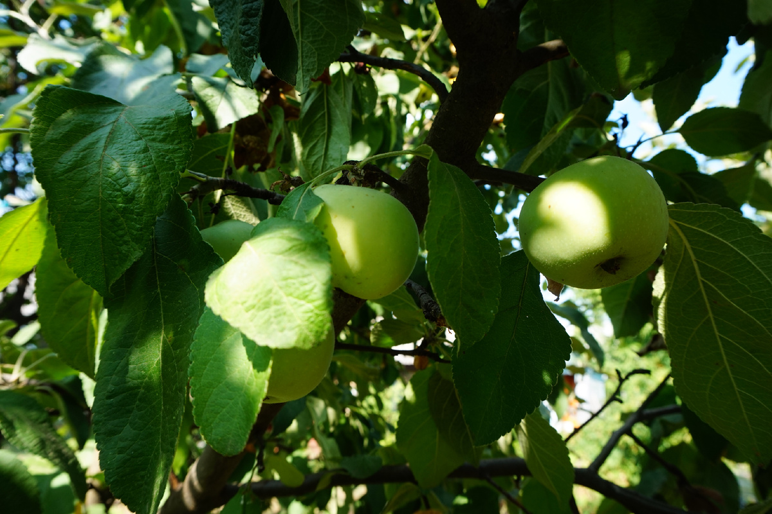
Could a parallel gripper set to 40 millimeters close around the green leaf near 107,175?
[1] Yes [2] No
2

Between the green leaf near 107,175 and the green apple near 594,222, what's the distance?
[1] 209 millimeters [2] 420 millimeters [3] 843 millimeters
1

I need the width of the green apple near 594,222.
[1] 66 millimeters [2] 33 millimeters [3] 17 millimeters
1

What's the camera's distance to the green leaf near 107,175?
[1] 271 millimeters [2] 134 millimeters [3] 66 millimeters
1

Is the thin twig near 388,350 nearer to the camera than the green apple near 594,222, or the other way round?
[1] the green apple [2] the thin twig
1

